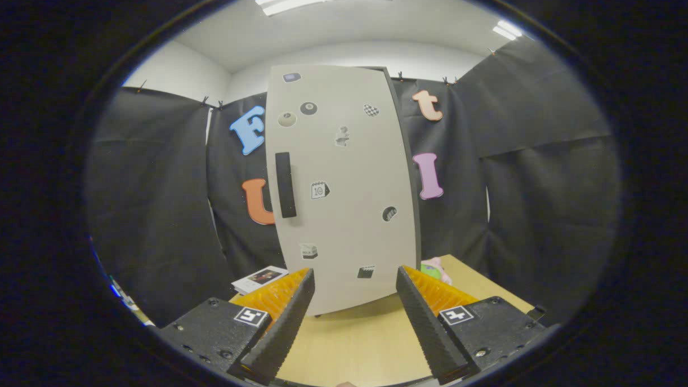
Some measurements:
How far away from the viewer does pixel [456, 139] sit?
~37.5 inches
What's the depth to pixel [237, 119]?
~38.3 inches
Please tell me whether pixel [261, 303] or pixel [426, 100] is farther from the camera.
pixel [426, 100]
Please tell me the depth of pixel [451, 154] as seen from the camera.
~38.2 inches
What's the z-distance of pixel [471, 222] from the camera?
~37.1 inches
